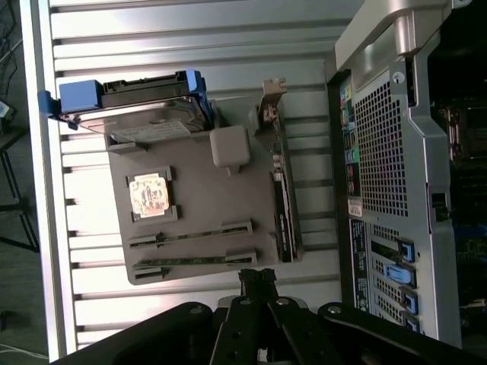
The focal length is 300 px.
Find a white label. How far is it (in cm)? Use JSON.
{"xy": [171, 128], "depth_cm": 29.0}
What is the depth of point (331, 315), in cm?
9.3
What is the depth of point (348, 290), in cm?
35.9
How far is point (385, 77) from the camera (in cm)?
24.7
